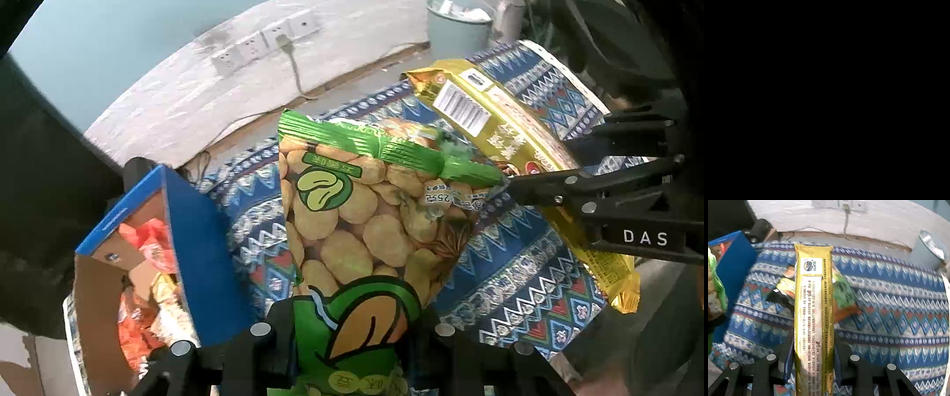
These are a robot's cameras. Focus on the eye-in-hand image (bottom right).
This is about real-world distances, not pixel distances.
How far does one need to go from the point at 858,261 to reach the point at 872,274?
4.7 cm

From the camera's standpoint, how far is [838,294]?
0.23 metres

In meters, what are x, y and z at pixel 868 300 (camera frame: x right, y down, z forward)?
(0.092, 0.005, 0.280)

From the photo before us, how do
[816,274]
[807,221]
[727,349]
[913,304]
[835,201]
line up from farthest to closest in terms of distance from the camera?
[807,221] → [835,201] → [913,304] → [727,349] → [816,274]

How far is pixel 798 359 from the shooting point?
0.281 feet

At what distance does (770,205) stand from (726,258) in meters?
0.74

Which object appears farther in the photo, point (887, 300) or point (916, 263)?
point (916, 263)

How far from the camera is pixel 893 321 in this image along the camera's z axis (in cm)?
25.9

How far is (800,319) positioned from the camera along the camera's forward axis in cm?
9.3

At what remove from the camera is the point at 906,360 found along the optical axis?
217 millimetres

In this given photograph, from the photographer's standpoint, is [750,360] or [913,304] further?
[913,304]

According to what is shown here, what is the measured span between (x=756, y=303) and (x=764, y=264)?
11.4 cm

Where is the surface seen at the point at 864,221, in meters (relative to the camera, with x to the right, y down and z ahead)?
(0.255, -0.512, 0.708)

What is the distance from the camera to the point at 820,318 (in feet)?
0.32

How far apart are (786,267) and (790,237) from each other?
0.76 m

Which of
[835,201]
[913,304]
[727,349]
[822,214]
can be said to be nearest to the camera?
[727,349]

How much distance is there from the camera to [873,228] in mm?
734

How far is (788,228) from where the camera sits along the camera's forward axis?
2.841 feet

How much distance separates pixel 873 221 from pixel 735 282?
83.9 centimetres

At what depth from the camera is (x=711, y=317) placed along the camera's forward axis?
77mm

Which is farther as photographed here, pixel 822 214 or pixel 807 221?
pixel 807 221

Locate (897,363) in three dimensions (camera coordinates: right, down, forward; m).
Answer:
(0.157, 0.139, 0.217)

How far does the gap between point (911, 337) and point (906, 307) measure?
0.07 m
